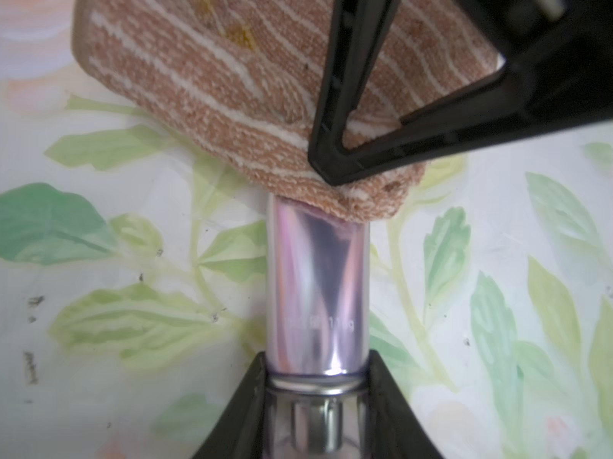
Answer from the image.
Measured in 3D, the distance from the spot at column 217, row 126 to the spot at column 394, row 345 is 10 centimeters.
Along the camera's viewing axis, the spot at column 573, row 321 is 11 centimeters out.
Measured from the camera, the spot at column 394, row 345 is 10 centimeters away.
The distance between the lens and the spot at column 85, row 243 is 11 centimeters.
